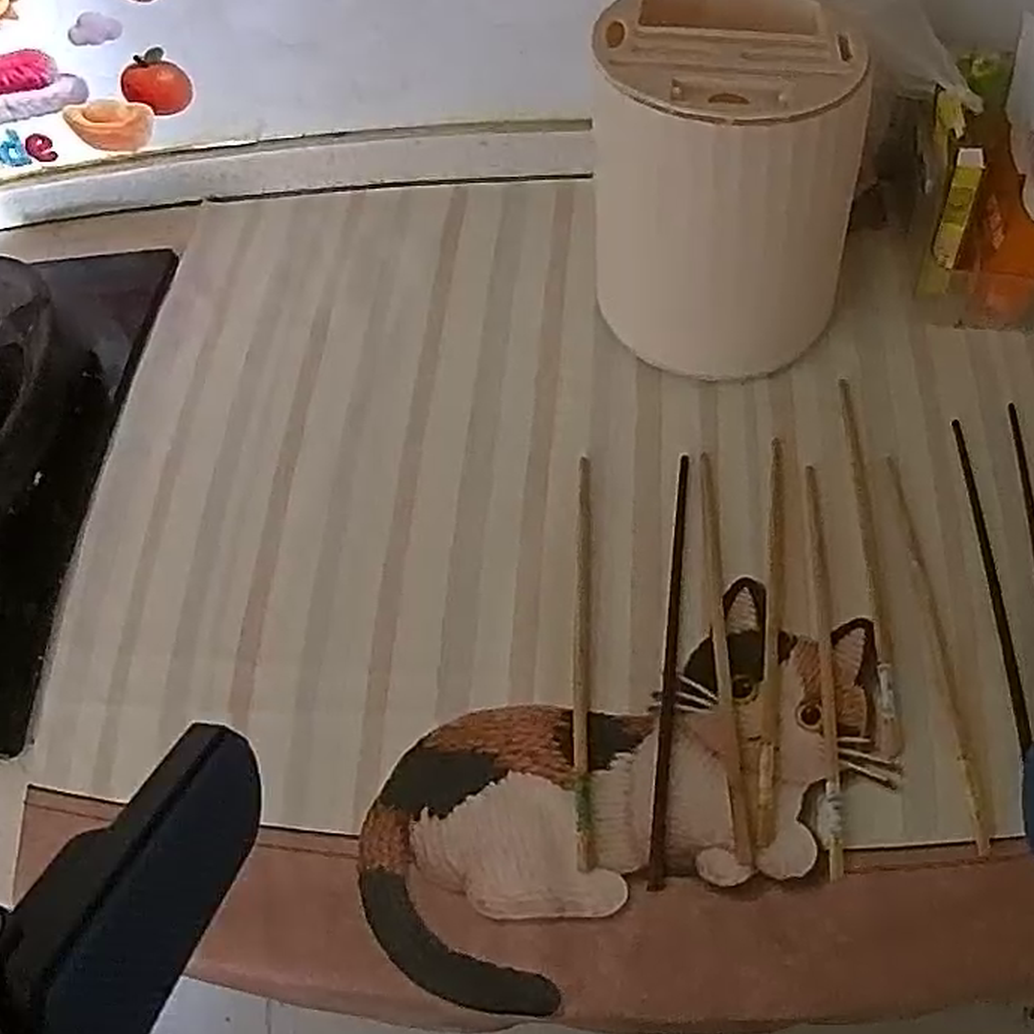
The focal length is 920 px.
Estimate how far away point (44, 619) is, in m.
0.463
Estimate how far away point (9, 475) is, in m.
0.490
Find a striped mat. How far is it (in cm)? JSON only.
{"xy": [363, 402], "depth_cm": 54.2}
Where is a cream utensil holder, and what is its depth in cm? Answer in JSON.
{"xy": [727, 192], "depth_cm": 41.7}
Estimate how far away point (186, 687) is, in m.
0.451
